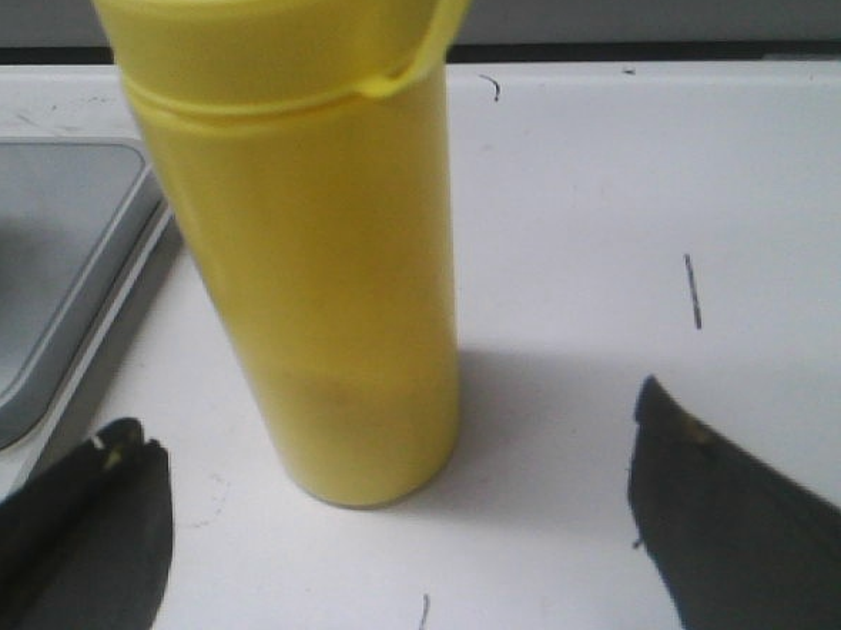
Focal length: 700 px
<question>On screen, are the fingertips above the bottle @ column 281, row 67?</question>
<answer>No.</answer>
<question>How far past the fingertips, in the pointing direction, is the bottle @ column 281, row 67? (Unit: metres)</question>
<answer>0.018 metres.</answer>
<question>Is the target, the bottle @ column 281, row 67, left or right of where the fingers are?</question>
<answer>Left.</answer>
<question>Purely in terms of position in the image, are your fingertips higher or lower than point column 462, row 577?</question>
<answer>Higher.</answer>
